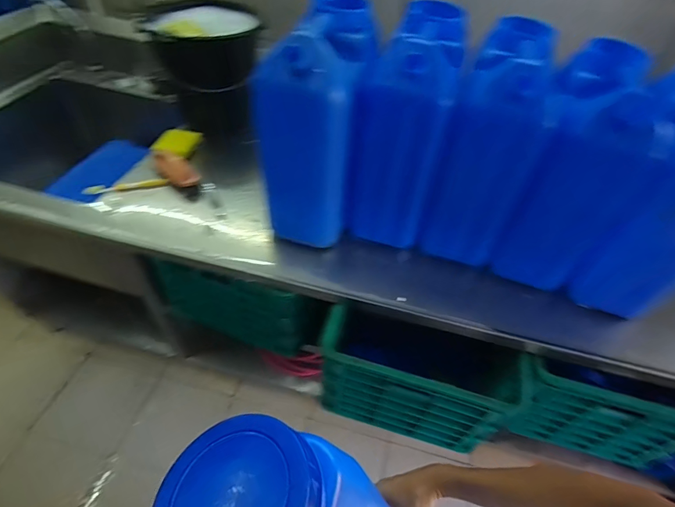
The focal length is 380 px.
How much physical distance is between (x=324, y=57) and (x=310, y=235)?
0.38 metres

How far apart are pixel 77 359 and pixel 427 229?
1.44m

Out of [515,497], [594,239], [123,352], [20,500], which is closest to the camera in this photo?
[515,497]

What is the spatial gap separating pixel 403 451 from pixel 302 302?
81.0cm

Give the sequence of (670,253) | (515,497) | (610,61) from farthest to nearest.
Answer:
1. (670,253)
2. (610,61)
3. (515,497)

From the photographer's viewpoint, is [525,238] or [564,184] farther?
[525,238]

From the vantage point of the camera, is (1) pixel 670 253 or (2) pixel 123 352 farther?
(2) pixel 123 352

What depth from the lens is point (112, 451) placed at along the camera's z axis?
4.211 feet

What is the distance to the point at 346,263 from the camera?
0.91m

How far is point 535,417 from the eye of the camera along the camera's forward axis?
2.827ft

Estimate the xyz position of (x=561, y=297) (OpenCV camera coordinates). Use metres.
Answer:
(0.475, 0.093, 0.781)

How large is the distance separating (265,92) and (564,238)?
2.611 ft

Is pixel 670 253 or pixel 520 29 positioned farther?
pixel 670 253

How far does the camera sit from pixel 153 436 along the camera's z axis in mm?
1324

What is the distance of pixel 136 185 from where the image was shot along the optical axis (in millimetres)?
980

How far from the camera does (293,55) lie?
23.35 inches

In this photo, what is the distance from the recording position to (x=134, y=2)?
155.4 cm

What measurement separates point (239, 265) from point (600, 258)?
0.86 m

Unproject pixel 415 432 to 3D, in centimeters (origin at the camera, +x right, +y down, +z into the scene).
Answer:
(18.8, 42.5, 89.1)

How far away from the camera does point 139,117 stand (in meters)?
1.31

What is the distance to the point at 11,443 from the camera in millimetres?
1296

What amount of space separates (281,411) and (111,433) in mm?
564

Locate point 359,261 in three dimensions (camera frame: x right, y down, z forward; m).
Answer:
(0.054, 0.018, 0.903)
